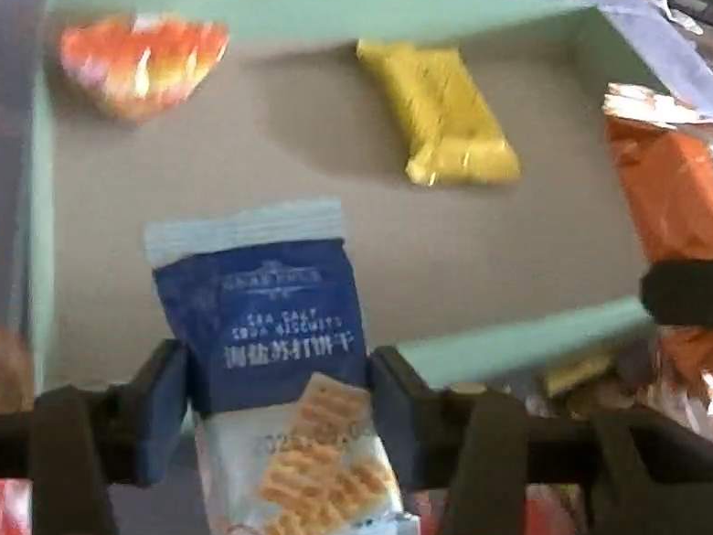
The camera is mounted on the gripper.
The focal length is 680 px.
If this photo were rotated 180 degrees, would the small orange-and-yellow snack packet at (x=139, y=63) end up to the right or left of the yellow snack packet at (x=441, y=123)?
right
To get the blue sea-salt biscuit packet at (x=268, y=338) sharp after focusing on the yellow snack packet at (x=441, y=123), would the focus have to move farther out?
no
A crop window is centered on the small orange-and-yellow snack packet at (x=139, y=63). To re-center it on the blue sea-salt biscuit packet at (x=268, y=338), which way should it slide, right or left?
right
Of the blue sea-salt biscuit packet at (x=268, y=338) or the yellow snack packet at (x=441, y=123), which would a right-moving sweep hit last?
the yellow snack packet
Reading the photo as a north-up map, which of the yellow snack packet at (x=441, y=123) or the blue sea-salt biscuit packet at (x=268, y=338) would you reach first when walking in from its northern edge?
the yellow snack packet
